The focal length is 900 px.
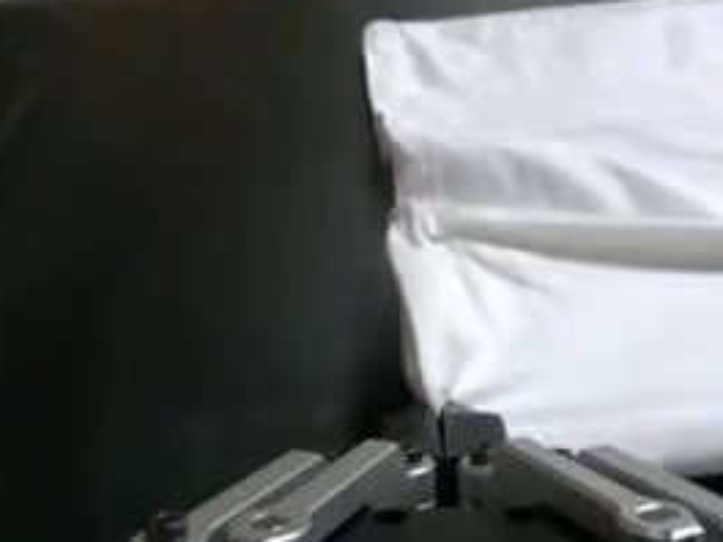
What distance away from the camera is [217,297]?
31.5cm

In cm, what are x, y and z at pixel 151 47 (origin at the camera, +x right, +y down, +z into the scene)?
(-11.8, -12.6, 50.6)

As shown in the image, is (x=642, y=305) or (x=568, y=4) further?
(x=568, y=4)

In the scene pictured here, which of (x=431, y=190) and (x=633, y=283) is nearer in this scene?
(x=633, y=283)

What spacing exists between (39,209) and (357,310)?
156mm

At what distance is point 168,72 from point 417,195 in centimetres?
20.8

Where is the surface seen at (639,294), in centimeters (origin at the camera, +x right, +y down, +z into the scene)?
(8.7, 0.7, 28.0)

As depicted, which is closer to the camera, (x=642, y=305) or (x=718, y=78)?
(x=642, y=305)

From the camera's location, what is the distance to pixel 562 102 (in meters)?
0.389

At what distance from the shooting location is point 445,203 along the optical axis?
1.051 ft

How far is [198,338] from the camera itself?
298 millimetres

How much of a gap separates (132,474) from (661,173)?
0.202 m

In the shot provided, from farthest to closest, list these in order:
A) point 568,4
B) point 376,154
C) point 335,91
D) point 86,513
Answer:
point 568,4 > point 335,91 > point 376,154 > point 86,513

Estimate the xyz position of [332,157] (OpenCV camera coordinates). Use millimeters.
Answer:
(-12, -49, 385)

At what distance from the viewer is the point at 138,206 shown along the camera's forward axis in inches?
14.57

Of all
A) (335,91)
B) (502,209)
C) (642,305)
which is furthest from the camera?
(335,91)

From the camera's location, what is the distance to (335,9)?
0.525 meters

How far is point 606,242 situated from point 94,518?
174mm

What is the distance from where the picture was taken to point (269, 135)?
40.7cm

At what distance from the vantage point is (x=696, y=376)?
0.852 ft

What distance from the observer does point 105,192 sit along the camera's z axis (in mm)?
381

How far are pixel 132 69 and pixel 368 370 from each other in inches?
10.92

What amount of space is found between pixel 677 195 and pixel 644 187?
0.038 ft
